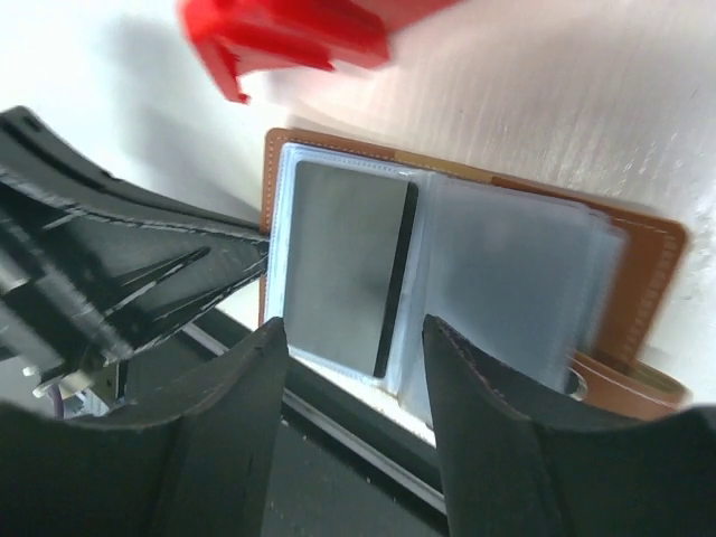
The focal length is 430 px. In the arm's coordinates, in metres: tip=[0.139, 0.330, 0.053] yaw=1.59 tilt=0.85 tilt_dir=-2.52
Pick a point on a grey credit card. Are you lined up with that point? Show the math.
Grey credit card: at (342, 263)
Where the gripper would land if lowered vertically: (397, 298)
Gap right in the image ≈ -0.025 m
Gap up in the image ≈ 0.012 m
Image right, in the arm's axes = (cos(yaw), sin(yaw)) = (cos(1.59), sin(1.59)) = (-0.019, 1.000)
Image up, in the arm's axes = (-sin(yaw), cos(yaw)) = (-1.000, -0.019)
Move = gap right × image right + gap up × image up = -0.025 × (-0.019, 1.000) + 0.012 × (-1.000, -0.019) = (-0.012, -0.025) m
Goal = tip + move = (0.139, 0.330) + (-0.012, -0.025) = (0.127, 0.305) m
Length of the move = √((-0.012)² + (-0.025)²) = 0.028 m
Lined up (within 0.02 m)? 0.028 ≥ 0.02, so no
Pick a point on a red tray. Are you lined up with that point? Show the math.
Red tray: at (291, 40)
Where the gripper would land if lowered vertically: (397, 298)
Gap right in the image ≈ -0.016 m
Gap up in the image ≈ 0.089 m
Image right, in the arm's axes = (cos(yaw), sin(yaw)) = (cos(1.59), sin(1.59)) = (-0.019, 1.000)
Image up, in the arm's axes = (-sin(yaw), cos(yaw)) = (-1.000, -0.019)
Move = gap right × image right + gap up × image up = -0.016 × (-0.019, 1.000) + 0.089 × (-1.000, -0.019) = (-0.089, -0.018) m
Goal = tip + move = (0.139, 0.330) + (-0.089, -0.018) = (0.050, 0.312) m
Length of the move = √((-0.089)² + (-0.018)²) = 0.091 m
Lined up (within 0.02 m)? 0.091 ≥ 0.02, so no
